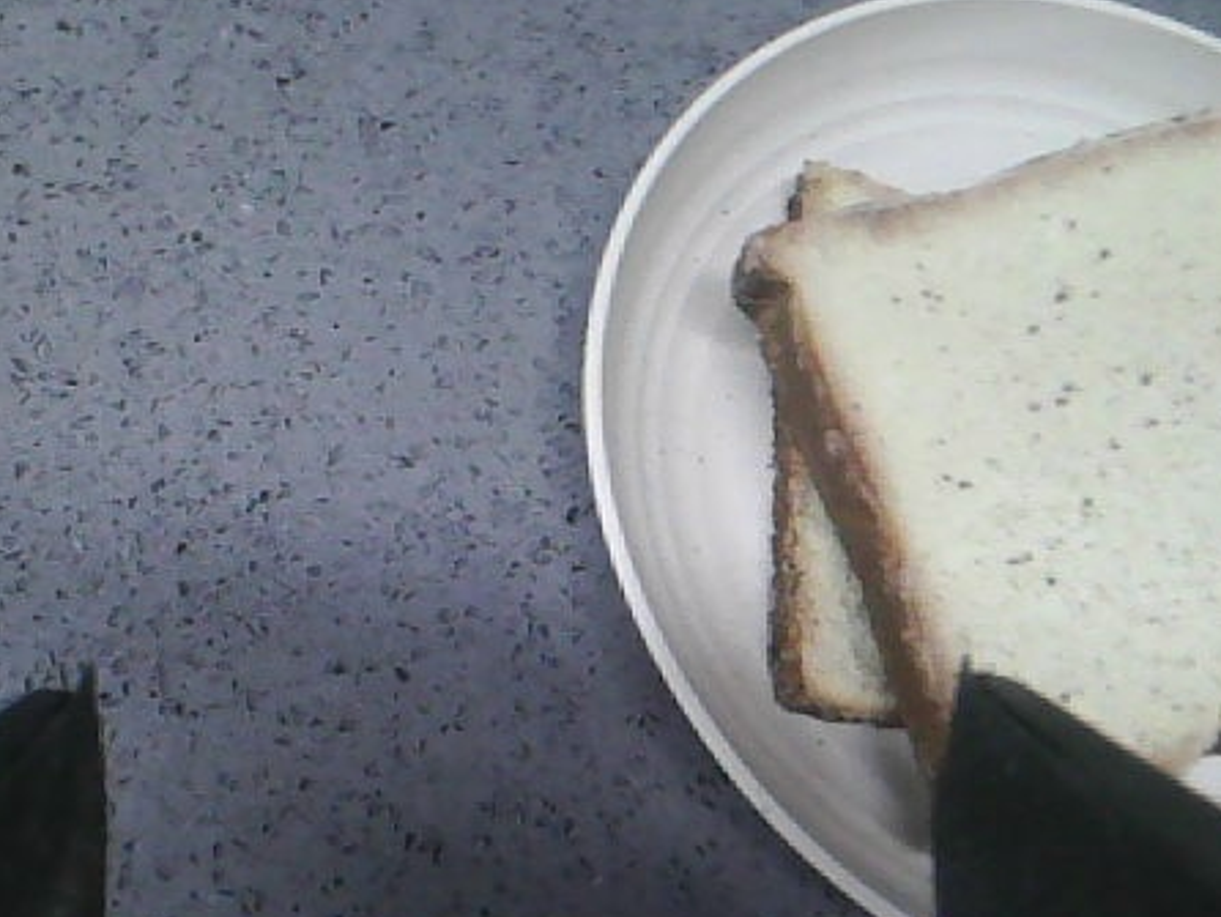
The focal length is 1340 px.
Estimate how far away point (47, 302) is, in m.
0.252
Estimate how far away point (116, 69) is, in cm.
27.0
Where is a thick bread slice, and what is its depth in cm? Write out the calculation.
Location: (1082, 381)
Endpoints: (1054, 156), (1209, 746)
Apparent size = sqrt((1209 - 1054)^2 + (746 - 156)^2) = 610 px
Actual size ≈ 10.2 cm
Distance = focal length * actual size / apparent size = 1340 * 10.2 / 610 = 22.4 cm
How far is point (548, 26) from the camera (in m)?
0.292
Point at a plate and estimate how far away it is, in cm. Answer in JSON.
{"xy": [943, 86], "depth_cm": 28.9}
